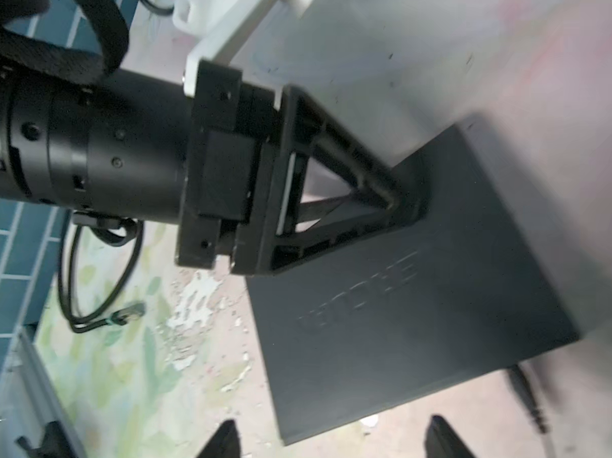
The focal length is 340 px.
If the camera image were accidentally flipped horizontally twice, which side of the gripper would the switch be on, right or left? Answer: Right
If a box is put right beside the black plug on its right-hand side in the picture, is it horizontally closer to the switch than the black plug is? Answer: No
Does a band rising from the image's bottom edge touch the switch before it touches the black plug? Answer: No
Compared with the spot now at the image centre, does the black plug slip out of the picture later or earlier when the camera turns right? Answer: Later
